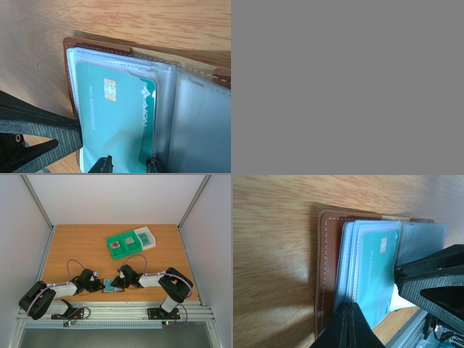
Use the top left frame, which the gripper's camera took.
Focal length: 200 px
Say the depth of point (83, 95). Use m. 0.118 m
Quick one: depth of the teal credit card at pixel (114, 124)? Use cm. 10.1 cm
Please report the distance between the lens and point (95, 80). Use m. 0.106 m
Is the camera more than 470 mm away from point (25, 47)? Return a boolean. false
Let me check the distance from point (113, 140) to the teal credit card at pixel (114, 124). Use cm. 1.0 cm
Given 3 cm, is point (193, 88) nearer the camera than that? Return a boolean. false
